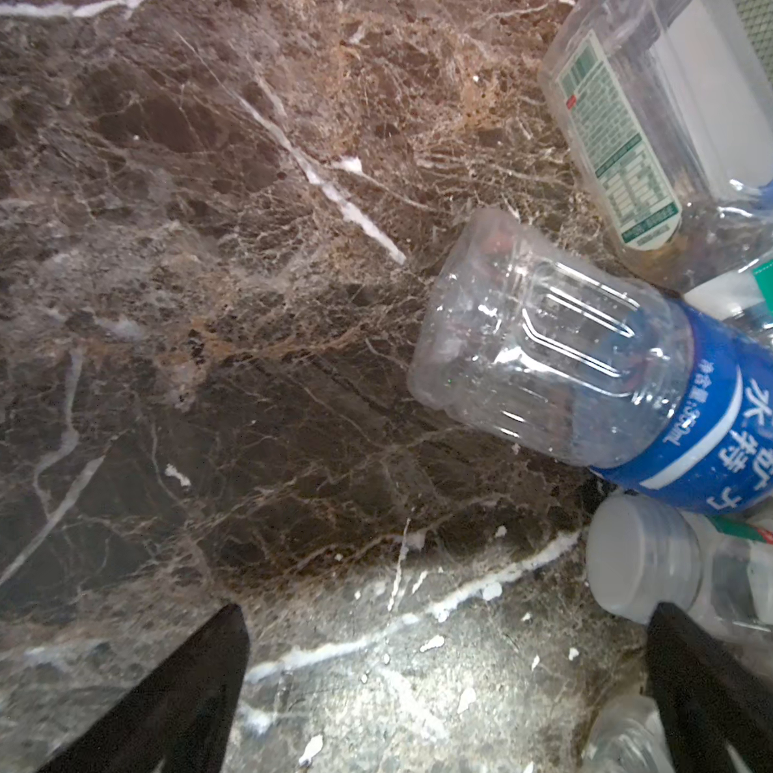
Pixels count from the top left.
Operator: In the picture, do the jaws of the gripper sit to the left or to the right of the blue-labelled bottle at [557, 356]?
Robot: Left.
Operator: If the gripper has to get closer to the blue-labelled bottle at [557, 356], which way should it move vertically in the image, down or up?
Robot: Up.
